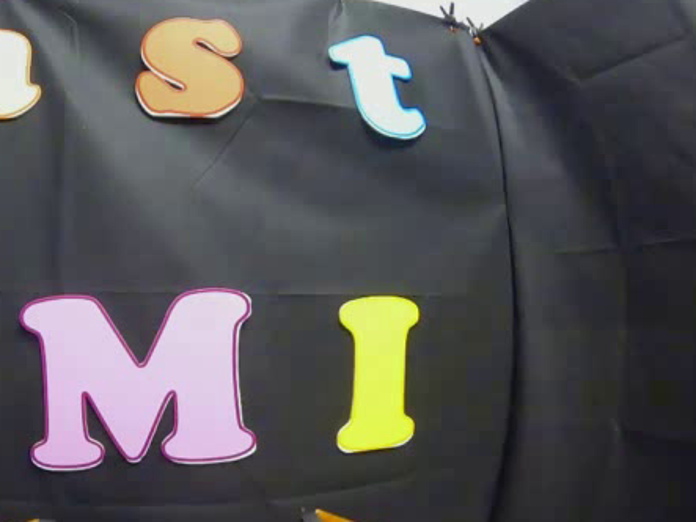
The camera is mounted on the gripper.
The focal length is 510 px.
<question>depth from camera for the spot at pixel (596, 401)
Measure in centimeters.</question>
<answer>92.1</answer>
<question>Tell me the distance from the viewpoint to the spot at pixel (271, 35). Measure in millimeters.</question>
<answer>920</answer>
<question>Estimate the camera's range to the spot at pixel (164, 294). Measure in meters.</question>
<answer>0.739</answer>
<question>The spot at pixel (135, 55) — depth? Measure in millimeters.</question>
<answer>792</answer>
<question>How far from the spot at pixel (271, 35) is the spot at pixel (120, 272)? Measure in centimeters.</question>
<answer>61.9</answer>
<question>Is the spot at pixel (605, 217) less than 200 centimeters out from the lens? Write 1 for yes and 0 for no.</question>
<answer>1</answer>
